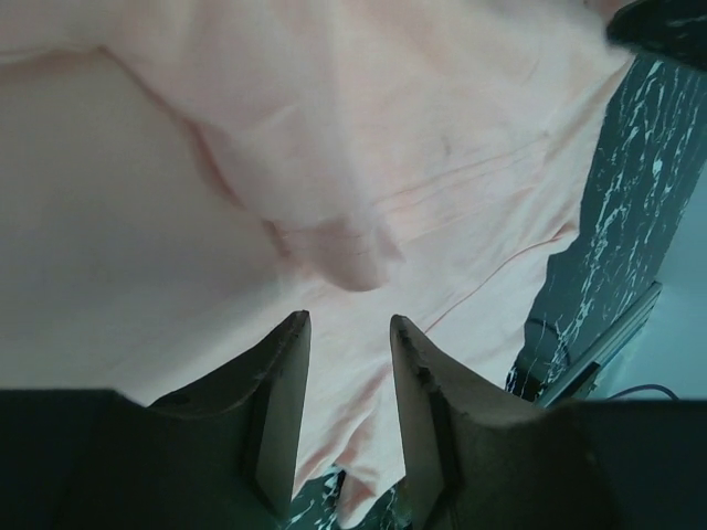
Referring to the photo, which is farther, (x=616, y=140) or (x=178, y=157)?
(x=616, y=140)

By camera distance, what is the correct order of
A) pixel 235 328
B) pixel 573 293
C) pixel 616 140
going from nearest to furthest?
pixel 235 328, pixel 616 140, pixel 573 293

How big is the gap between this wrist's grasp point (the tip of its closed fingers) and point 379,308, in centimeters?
5.3

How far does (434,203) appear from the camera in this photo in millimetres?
193

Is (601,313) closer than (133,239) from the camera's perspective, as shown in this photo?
No

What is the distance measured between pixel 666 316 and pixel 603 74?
2.067ft

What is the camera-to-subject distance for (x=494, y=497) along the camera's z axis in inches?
2.10

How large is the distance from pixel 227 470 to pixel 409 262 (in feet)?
0.49

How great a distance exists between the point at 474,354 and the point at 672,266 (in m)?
0.54

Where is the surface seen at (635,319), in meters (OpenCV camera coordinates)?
(0.428, 0.077, 0.651)

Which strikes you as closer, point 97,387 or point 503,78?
point 97,387

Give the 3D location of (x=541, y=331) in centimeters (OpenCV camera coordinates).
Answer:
(16.7, 5.6, 38.4)

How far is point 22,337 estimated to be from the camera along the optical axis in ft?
0.35

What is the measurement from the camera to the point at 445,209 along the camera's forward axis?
0.655 ft

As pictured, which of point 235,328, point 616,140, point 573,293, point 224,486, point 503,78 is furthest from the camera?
point 573,293

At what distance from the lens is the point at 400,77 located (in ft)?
0.48

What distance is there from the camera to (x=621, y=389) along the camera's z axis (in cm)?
82.3

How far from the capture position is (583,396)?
1.884 ft

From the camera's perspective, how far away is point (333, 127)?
0.423 feet

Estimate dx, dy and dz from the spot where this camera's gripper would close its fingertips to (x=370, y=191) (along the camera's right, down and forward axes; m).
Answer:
(0.008, -0.048, 0.013)

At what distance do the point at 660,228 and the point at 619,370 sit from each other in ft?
1.12

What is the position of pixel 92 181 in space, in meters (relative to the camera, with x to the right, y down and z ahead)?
(-0.063, -0.021, 0.103)

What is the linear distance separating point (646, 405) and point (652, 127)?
0.40 meters

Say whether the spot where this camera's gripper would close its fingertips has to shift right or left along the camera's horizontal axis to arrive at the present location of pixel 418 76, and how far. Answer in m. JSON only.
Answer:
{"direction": "right", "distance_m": 0.024}

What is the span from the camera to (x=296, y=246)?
0.15 metres

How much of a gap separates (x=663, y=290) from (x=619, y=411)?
2.639ft

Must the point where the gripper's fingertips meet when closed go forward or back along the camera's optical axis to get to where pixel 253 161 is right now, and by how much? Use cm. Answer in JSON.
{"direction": "back", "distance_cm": 3.3}
